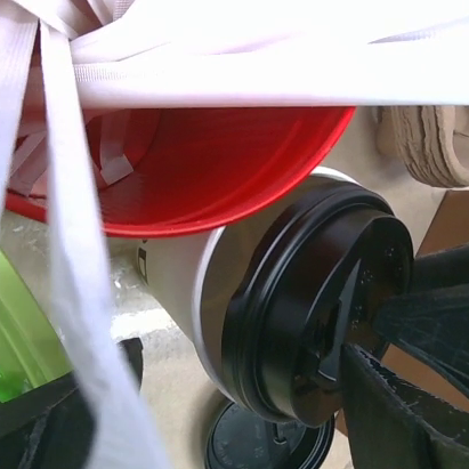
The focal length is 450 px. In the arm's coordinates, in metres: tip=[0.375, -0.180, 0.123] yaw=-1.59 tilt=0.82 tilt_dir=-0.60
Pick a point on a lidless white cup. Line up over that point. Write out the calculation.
Lidless white cup: at (194, 273)
Where the gripper would land: (239, 350)
Gap right in the image ≈ -0.011 m
Gap up in the image ≈ 0.025 m
Image right, in the arm's axes = (cos(yaw), sin(yaw)) = (cos(-1.59), sin(-1.59)) = (-0.019, -1.000)
Image up, in the arm's axes = (-sin(yaw), cos(yaw)) = (1.000, -0.019)
Move = gap right · image right + gap up · image up = -0.011 · (-0.019, -1.000) + 0.025 · (1.000, -0.019) = (0.025, 0.011) m
Goal = tip + move = (0.375, -0.180) + (0.025, 0.011) = (0.400, -0.169) m
Length of the move = √(0.025² + 0.011²) = 0.027 m
Lined up already (within 0.02 m)? 0.027 ≥ 0.02, so no
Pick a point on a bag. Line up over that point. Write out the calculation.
Bag: at (298, 54)
Where the gripper would land: (239, 350)
Gap right in the image ≈ -0.006 m, after correcting for the viewing angle (in raw pixels, the point is right of the landing spot)
Gap up in the image ≈ 0.081 m
Image right, in the arm's axes = (cos(yaw), sin(yaw)) = (cos(-1.59), sin(-1.59)) = (-0.019, -1.000)
Image up, in the arm's axes = (-sin(yaw), cos(yaw)) = (1.000, -0.019)
Move = gap right · image right + gap up · image up = -0.006 · (-0.019, -1.000) + 0.081 · (1.000, -0.019) = (0.081, 0.004) m
Goal = tip + move = (0.375, -0.180) + (0.081, 0.004) = (0.456, -0.176) m
Length of the move = √(0.081² + 0.004²) = 0.081 m
Lined up already (within 0.02 m)? 0.081 ≥ 0.02, so no
